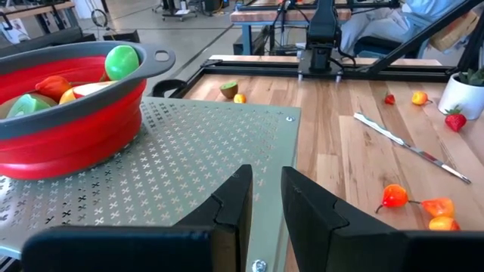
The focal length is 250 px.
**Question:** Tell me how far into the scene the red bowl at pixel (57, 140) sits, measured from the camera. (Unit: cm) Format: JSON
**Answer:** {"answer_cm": 18.3}

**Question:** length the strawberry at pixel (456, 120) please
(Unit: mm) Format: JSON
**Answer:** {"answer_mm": 44}

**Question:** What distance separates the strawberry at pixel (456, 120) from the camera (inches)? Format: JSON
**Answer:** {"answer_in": 18.7}

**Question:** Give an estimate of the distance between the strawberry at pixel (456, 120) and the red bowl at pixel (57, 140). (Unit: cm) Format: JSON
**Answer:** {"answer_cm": 63.2}

